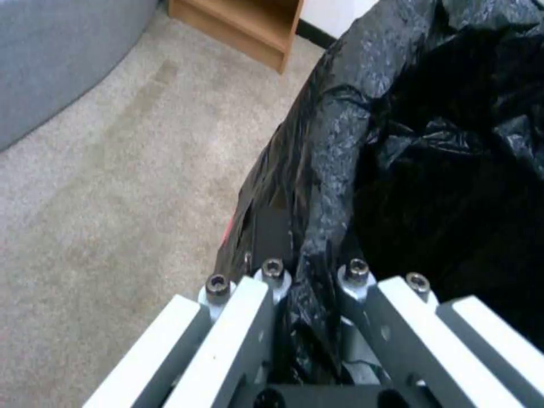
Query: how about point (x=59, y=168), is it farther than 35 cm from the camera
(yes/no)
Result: Yes
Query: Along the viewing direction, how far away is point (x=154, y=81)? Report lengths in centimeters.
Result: 68
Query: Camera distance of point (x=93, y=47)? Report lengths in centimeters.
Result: 56
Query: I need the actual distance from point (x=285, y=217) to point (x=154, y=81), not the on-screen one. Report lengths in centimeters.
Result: 68
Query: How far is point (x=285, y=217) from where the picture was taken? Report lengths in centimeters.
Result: 11
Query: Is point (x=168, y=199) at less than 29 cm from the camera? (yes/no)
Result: No
